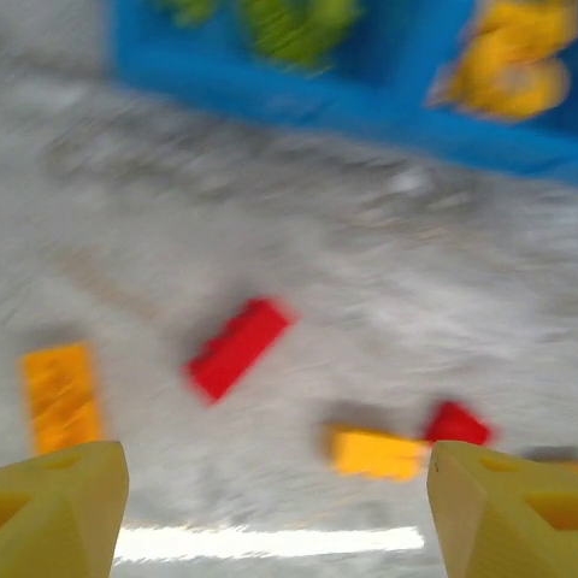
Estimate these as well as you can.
### In the camera view, does sliding the yellow brick at <378, 454> away from the red block at <247, 336> mean moving it left or right?
A) left
B) right
B) right

### For someone being photographed and looking back at this camera, is the yellow brick at <378, 454> on their right or left?
A) right
B) left
B) left

### If someone viewed this photo upside down, would the red block at <247, 336> look lower than the yellow brick at <378, 454> to them?
A) yes
B) no
A) yes

